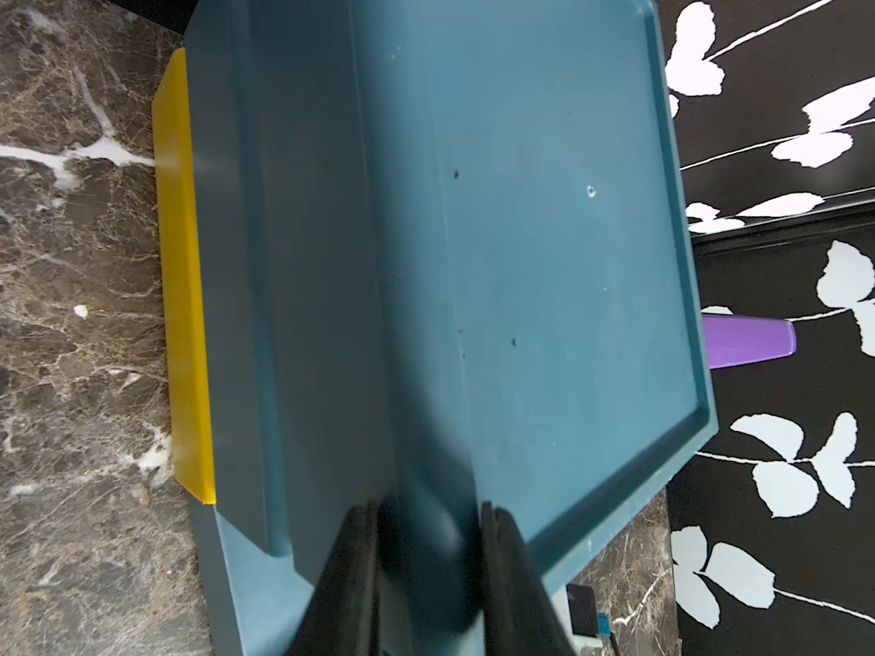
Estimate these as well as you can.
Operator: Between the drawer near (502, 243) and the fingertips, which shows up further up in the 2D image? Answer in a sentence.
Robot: The drawer near (502, 243) is further up in the 2D image.
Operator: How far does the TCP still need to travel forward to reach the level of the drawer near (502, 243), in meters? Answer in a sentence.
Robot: The gripper's remaining advance to be level with the drawer near (502, 243) is 0.051 m.
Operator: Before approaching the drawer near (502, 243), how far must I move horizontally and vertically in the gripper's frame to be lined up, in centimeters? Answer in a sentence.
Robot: To line the gripper up with the drawer near (502, 243) in its own frame, it should move 1.7 cm right and 4.2 cm up.
